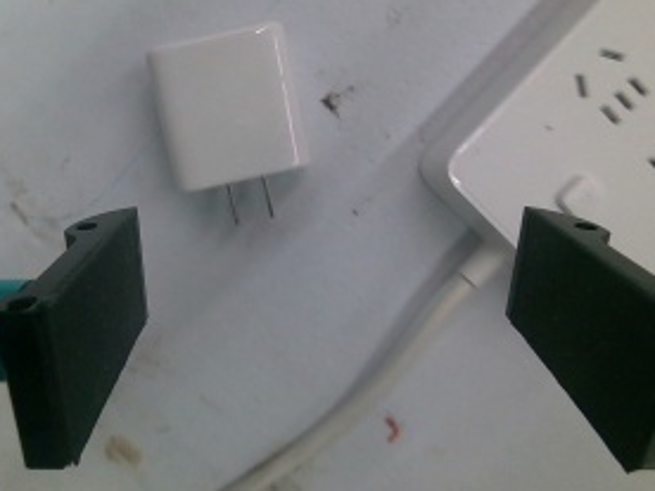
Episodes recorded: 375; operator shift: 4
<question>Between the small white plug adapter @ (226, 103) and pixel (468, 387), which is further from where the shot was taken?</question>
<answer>pixel (468, 387)</answer>
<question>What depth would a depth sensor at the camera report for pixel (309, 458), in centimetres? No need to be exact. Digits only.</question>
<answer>22</answer>
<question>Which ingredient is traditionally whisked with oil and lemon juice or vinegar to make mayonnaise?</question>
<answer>Egg yolk</answer>
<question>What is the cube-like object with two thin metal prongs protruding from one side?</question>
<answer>It is a plug-in power adapter.</answer>
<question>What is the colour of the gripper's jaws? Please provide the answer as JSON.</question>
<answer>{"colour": "black"}</answer>
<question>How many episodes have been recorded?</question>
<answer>A total of 375 episodes have been recorded.</answer>
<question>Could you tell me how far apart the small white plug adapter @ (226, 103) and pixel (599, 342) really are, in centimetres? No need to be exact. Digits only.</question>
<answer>12</answer>
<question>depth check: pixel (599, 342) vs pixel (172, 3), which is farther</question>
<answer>pixel (172, 3)</answer>
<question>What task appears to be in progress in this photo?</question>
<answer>The gripper appears to be positioned to plug a charger into a power strip.</answer>
